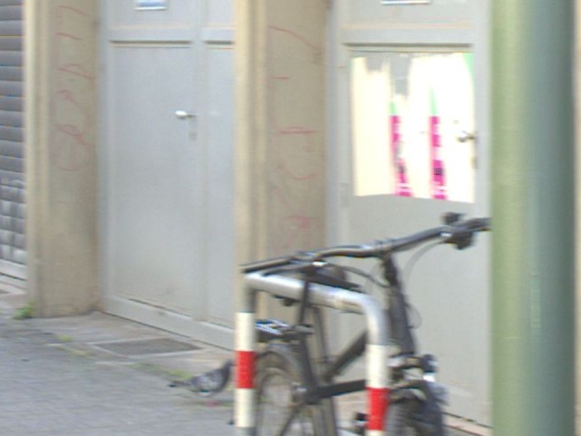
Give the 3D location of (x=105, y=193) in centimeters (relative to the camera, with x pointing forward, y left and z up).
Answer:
(1705, 101, 14)

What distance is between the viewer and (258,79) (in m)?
13.7

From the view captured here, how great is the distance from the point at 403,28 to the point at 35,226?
6541 mm

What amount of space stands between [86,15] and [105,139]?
0.68 metres

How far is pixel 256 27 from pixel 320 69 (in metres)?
1.42

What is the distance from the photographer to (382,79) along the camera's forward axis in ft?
44.3

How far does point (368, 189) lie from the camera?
13665 mm

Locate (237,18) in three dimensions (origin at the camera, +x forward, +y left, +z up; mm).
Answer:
(15346, 263, 982)

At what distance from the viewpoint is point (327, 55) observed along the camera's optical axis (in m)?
13.6

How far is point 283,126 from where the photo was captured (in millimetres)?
13631

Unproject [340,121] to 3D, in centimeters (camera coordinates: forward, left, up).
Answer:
(1370, -22, 42)

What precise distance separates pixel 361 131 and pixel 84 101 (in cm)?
363

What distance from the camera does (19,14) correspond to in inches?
786

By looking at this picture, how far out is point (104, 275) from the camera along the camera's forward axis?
17.1 meters

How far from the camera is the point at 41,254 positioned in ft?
62.9

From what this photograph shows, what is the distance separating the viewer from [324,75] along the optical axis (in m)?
13.7

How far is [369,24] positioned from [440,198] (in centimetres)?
109

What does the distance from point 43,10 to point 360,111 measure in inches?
146
